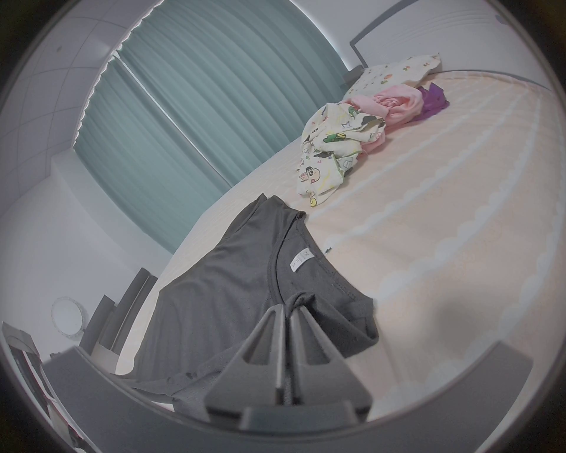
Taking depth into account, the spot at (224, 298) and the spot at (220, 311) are 1 inch apart.
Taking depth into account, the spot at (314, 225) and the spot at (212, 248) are 13 inches apart.
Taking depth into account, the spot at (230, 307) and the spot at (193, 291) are 7 inches apart.
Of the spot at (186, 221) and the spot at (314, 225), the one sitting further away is the spot at (186, 221).
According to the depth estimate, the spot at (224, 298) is 9 inches from the camera.
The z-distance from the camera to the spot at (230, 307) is 8 inches.
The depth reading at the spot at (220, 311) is 8 inches.
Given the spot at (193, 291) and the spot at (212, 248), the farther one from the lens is the spot at (212, 248).
